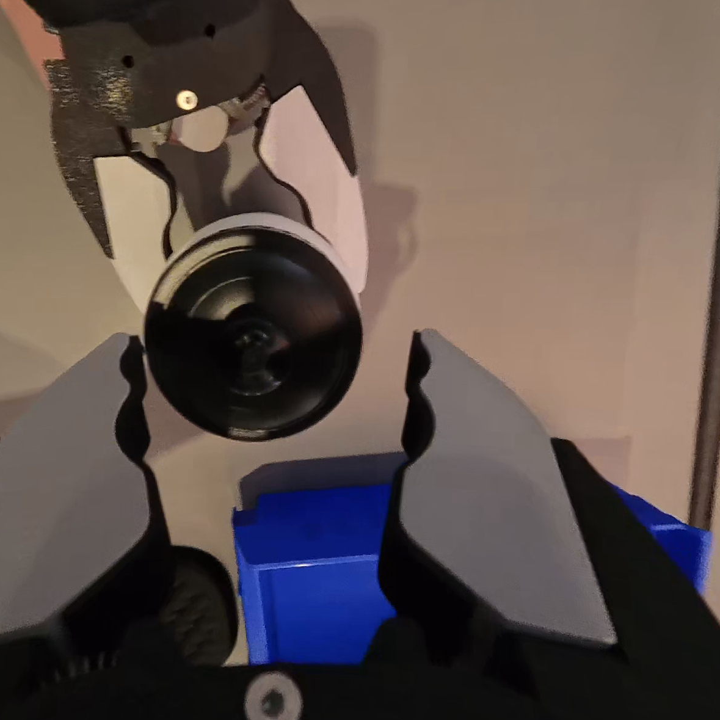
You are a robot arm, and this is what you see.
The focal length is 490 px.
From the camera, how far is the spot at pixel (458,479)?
roughly 8.6 centimeters
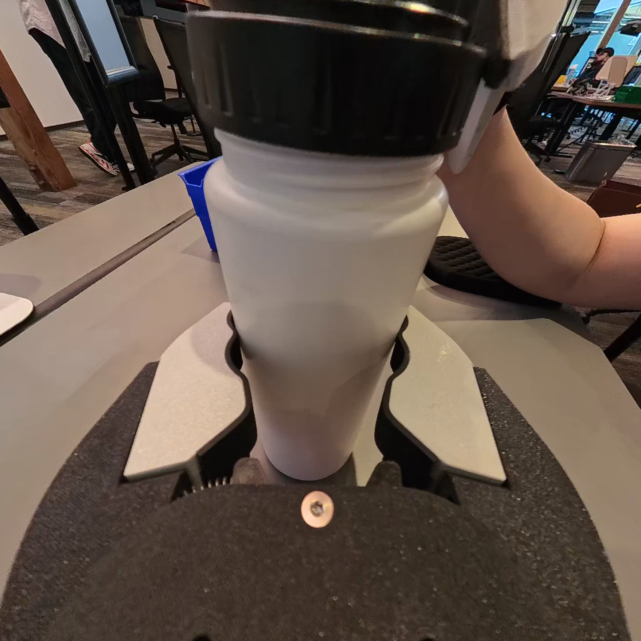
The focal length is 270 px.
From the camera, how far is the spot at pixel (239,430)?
roughly 6.9 centimeters
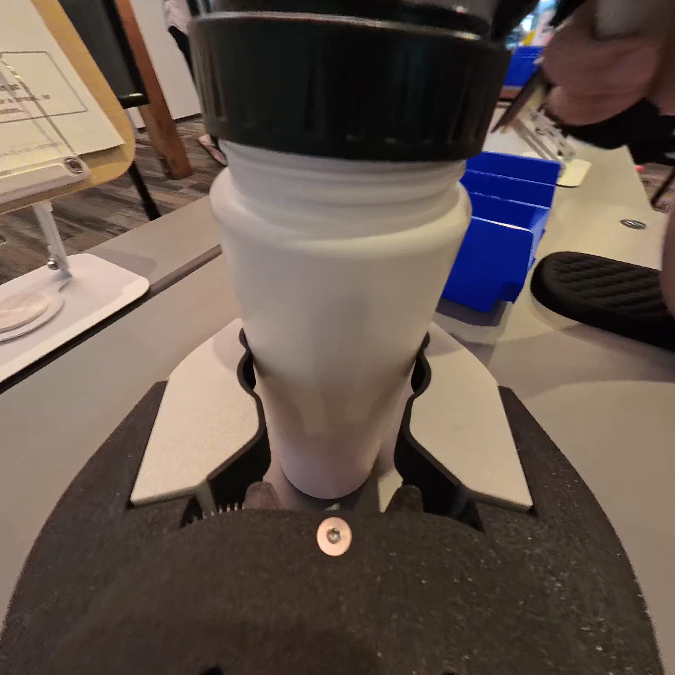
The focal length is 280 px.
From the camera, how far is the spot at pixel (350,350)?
roughly 7.9 centimeters
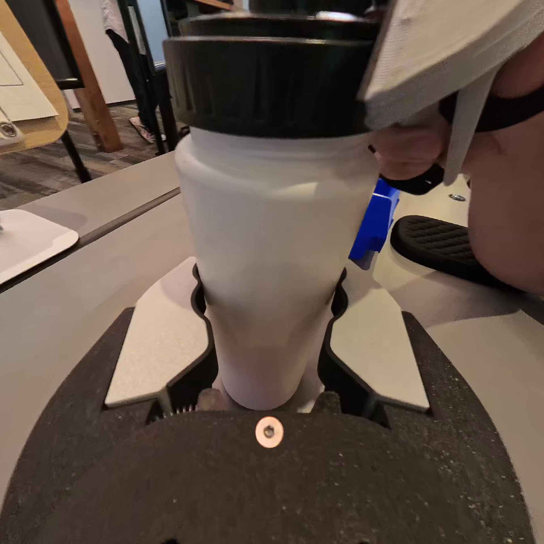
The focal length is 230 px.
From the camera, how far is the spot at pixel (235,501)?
roughly 4.0 centimeters
